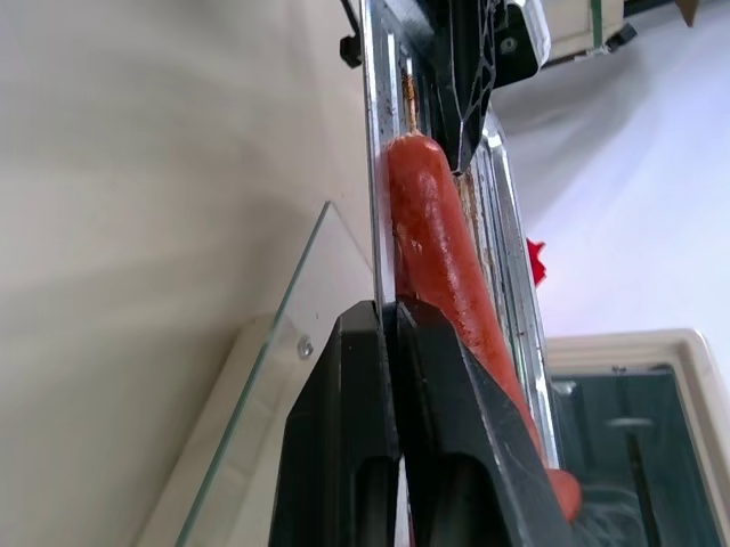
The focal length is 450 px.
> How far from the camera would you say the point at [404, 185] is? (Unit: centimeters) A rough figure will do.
I'd estimate 11 cm.
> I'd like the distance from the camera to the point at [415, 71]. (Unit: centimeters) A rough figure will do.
About 14 cm.
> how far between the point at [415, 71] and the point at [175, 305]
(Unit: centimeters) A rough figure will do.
That's roughly 13 cm.
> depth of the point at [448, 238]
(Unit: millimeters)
I'd say 105 mm.
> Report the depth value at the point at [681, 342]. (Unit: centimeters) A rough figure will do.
Somewhere near 25 cm.
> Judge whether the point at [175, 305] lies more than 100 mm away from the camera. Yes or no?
Yes
